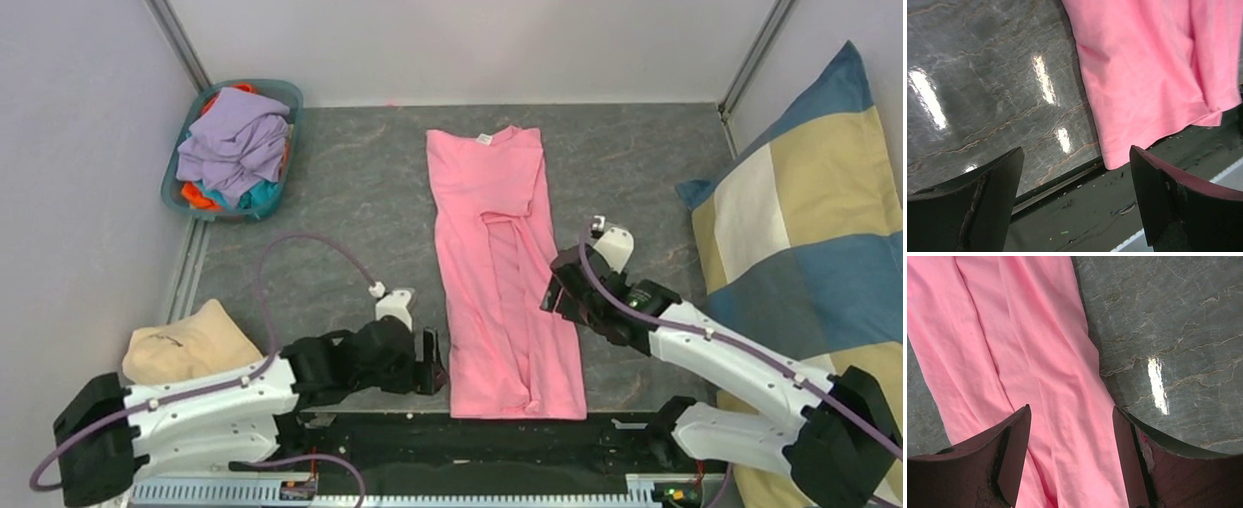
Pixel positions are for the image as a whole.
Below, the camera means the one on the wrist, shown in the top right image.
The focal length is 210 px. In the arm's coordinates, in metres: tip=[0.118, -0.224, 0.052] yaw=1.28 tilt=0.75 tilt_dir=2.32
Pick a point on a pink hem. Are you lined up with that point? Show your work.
Pink hem: pixel (1158, 137)
Spot straight below the gripper: (1053, 135)
Offset right in the image ≈ 0.122 m
Offset up in the image ≈ -0.017 m
Image right, in the arm's axes = (cos(yaw), sin(yaw)) = (cos(1.28), sin(1.28)) = (0.287, 0.958)
Image up, in the arm's axes = (-sin(yaw), cos(yaw)) = (-0.958, 0.287)
Move = offset right × image right + offset up × image up = 0.122 × (0.287, 0.958) + (-0.017) × (-0.958, 0.287) = (0.051, 0.112) m
New position = tip + move = (0.118, -0.224) + (0.051, 0.112) = (0.169, -0.112) m
Length of the move = √(0.051² + 0.112²) = 0.123 m
Lined up (within 0.02 m)? 0.123 ≥ 0.02, so no
